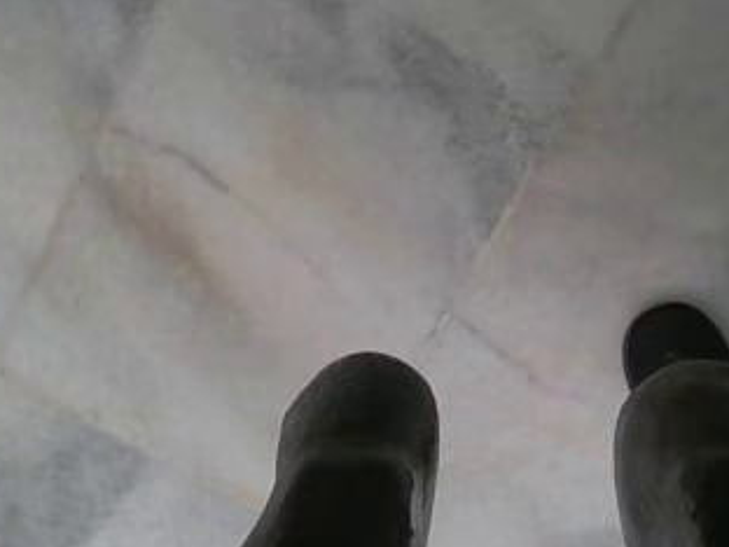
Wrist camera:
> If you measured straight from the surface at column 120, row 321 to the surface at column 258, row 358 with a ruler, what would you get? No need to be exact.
10 cm
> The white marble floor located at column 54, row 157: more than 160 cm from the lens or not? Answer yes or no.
No
